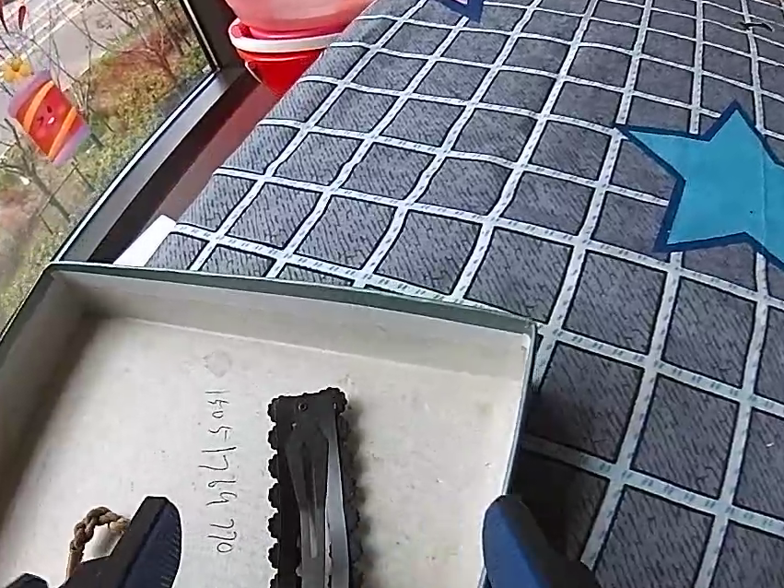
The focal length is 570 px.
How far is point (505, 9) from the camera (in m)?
0.318
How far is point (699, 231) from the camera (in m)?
0.198
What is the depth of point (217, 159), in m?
1.090
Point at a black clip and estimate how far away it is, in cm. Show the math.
Pixel: (311, 522)
Edge pixels: (274, 512), (358, 508)
Apparent size = √((358 - 274)² + (512 - 508)²) = 84 px
Physical size ≈ 2.7 cm
Distance from the camera = focal length · physical size / apparent size = 570 · 2.7 / 84 = 18.3 cm
